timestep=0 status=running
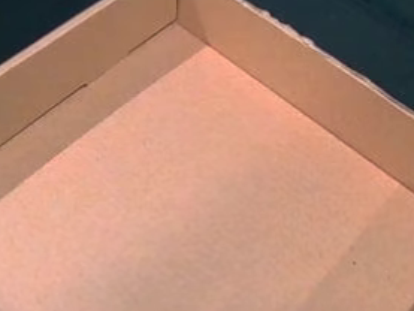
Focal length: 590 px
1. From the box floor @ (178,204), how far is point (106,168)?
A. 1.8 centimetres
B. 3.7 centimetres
B.
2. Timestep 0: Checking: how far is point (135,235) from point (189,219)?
2.5 centimetres
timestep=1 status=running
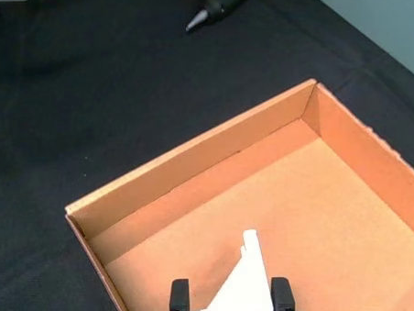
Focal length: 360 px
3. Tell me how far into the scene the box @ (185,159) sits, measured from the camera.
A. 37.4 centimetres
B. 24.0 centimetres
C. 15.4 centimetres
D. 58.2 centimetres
B.
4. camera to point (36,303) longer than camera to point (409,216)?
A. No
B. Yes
A.
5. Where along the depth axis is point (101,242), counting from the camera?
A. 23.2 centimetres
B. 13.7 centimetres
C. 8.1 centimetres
A.
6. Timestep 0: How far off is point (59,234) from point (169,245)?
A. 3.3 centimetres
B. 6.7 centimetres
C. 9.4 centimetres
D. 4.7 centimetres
D.
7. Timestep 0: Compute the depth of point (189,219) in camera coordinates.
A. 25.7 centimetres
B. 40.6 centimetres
A.
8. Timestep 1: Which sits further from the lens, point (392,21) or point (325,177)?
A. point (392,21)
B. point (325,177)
A.
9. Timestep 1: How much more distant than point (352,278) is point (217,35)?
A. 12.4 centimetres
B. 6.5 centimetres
A.
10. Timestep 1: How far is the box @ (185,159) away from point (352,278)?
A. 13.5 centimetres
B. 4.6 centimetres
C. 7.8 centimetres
A.
